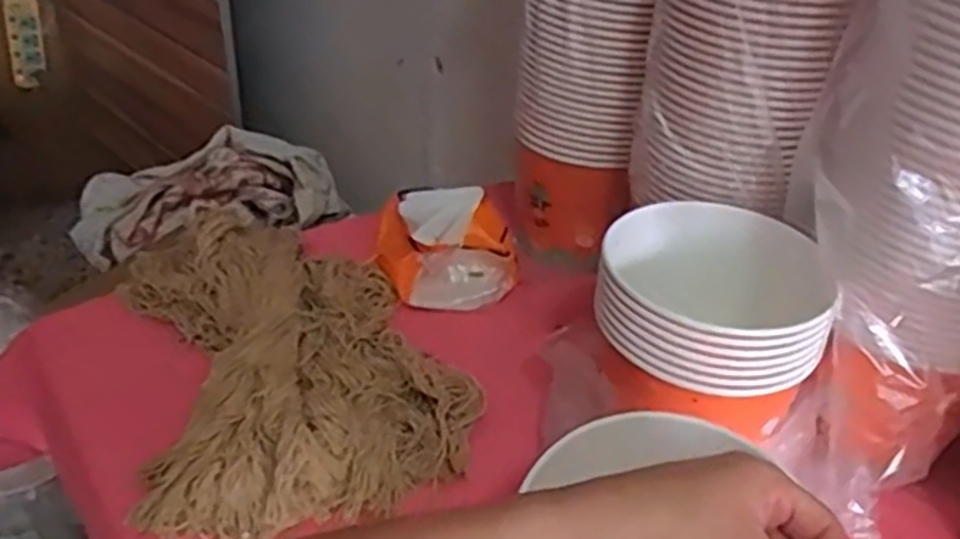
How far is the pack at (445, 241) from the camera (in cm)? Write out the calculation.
Opposite edges: (373, 258), (516, 257)
True size ≈ 13.9 cm
Size in pixels = √((516 − 373)² + (258 − 257)²) = 143 px
Focal length ≈ 830 px
Distance = focal length × true size ÷ size in pixels = 830 × 13.9 ÷ 143 = 80.7 cm
